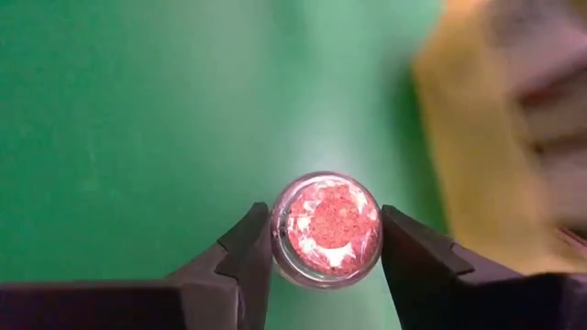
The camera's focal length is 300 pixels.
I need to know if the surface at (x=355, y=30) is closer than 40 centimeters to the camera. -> Yep
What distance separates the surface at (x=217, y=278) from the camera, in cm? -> 5.8 centimeters
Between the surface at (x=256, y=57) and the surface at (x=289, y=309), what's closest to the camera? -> The surface at (x=289, y=309)
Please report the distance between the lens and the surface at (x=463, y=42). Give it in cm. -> 15.8 centimeters
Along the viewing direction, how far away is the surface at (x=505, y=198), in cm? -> 14.3 centimeters
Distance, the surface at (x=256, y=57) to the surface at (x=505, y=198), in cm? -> 15.5 centimeters
